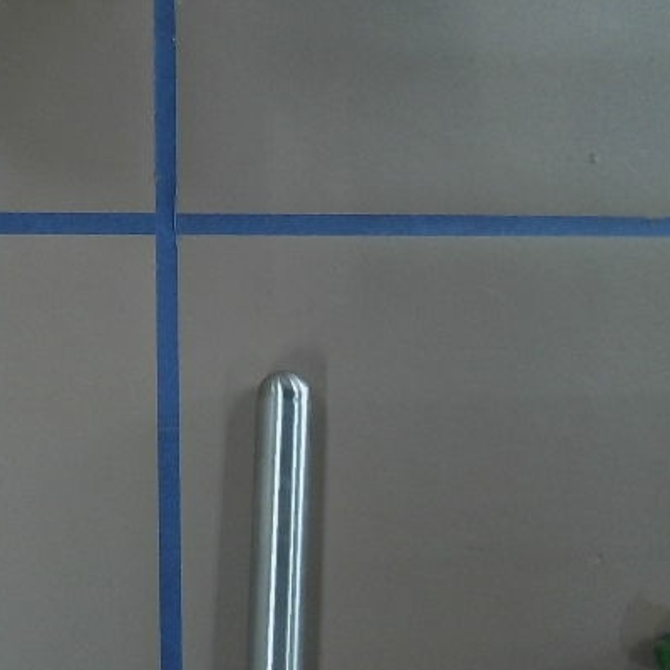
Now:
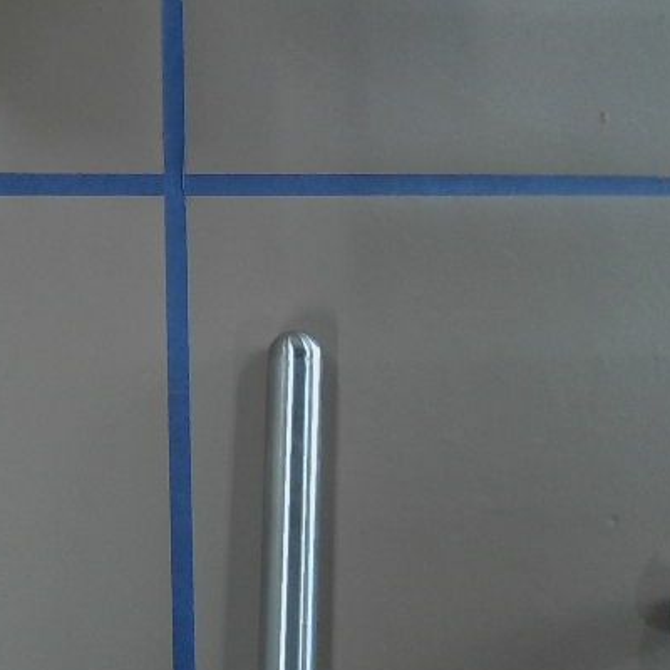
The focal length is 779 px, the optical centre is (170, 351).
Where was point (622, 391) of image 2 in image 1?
[608, 430]
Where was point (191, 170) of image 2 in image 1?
[183, 209]
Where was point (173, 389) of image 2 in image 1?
[162, 427]
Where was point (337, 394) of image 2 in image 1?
[325, 432]
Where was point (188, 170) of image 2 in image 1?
[180, 209]
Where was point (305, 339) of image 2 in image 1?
[294, 379]
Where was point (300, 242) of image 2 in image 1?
[290, 281]
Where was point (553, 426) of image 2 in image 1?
[539, 465]
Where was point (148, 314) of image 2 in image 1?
[138, 352]
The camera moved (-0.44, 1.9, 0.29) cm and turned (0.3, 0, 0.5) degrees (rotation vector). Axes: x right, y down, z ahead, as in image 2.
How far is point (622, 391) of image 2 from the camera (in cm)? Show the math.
Match in image 1: (608, 430)
Lens distortion: small
With the camera's turn undone = (608, 430) rotated by (-0.3, 0, -0.5) degrees = (609, 430)
Disparity in y = 430 - 391 = 39 px
Pixels from centre = 430 - 351 = 79 px
Depth = (focal length * move down - pixels from centre * move ahead) / disparity = (779 * 1.9 - 79 * 0.29) / 39 = (1480.1 - 22.91) / 39 = 1457.19 / 39 = 37.4 cm
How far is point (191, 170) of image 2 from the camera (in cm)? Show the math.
Match in image 1: (183, 209)
Lens distortion: small
With the camera's turn undone = (183, 209) rotated by (-0.3, 0, -0.5) degrees = (182, 213)
Disparity in y = 213 - 170 = 43 px
Pixels from centre = 213 - 351 = -138 px
Depth = (focal length * move down - pixels from centre * move ahead) / disparity = (779 * 1.9 - (-138) * 0.29) / 43 = (1480.1 - (-40.02)) / 43 = 1520.12 / 43 = 35.4 cm
